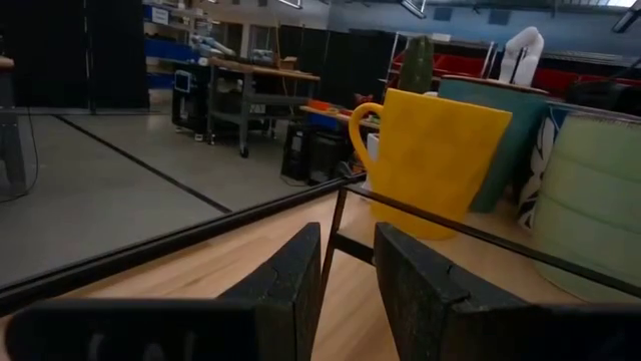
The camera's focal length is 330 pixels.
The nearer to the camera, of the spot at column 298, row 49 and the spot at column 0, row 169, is the spot at column 0, row 169.
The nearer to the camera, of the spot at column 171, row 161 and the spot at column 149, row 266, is the spot at column 149, row 266.
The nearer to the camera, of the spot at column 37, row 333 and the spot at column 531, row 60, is the spot at column 37, row 333.
